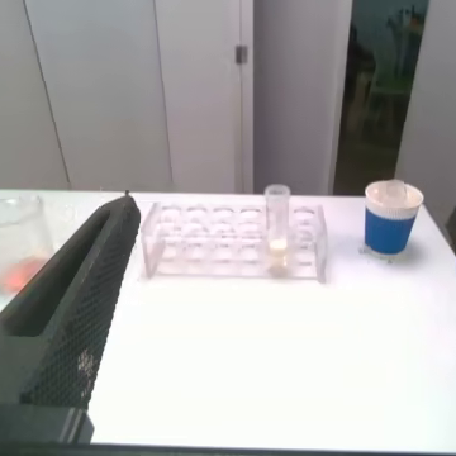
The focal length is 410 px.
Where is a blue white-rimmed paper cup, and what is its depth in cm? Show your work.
Pixel: (393, 204)
Endpoints: (393, 180), (393, 253)
Span in the image = 253 - 180 = 73 px
Actual span ~ 10.3 cm
Distance = focal length * actual span / span in the image = 410 * 10.3 / 73 = 57.8 cm
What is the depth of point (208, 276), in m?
0.55
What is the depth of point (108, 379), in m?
0.41
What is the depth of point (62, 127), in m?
1.43
